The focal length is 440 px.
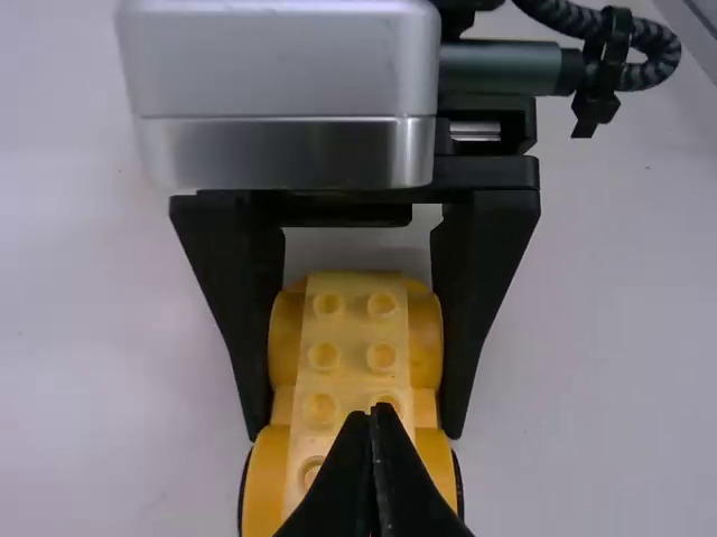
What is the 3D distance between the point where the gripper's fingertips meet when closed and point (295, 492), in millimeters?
34

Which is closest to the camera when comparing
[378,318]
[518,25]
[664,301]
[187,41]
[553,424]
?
[187,41]

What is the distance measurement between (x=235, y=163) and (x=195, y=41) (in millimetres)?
21

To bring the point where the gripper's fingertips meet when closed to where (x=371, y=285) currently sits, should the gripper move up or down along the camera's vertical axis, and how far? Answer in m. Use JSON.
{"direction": "up", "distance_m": 0.030}

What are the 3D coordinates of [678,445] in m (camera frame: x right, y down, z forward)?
(0.112, 0.062, 0.156)

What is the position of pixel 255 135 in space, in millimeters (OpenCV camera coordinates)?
(-21, -26, 82)

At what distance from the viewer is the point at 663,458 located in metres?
0.153

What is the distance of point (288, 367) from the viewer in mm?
139

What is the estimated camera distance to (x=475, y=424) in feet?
0.519

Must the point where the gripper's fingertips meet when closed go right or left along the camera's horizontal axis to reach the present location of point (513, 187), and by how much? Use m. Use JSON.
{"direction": "right", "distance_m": 0.038}

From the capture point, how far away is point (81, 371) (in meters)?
0.164

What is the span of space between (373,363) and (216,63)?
86 millimetres

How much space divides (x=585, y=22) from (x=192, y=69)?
87mm

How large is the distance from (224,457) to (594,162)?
236 mm

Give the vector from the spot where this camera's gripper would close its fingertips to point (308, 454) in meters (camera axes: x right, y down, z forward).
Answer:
(-0.016, 0.014, 0.021)

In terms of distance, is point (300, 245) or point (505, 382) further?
point (300, 245)

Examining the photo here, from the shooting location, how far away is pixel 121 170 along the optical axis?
0.747ft

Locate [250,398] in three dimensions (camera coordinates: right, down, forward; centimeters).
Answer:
(-3.7, 3.9, 13.6)

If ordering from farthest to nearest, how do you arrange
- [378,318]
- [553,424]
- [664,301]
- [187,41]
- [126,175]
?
[126,175], [664,301], [553,424], [378,318], [187,41]

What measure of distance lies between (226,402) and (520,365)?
0.113m

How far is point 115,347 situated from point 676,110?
340 millimetres

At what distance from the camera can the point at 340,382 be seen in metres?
0.125

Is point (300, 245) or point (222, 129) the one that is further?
point (300, 245)

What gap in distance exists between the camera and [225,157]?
0.083 m

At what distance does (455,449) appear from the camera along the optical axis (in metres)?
0.153

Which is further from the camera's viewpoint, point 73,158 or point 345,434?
point 73,158

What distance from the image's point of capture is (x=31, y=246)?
0.197 metres
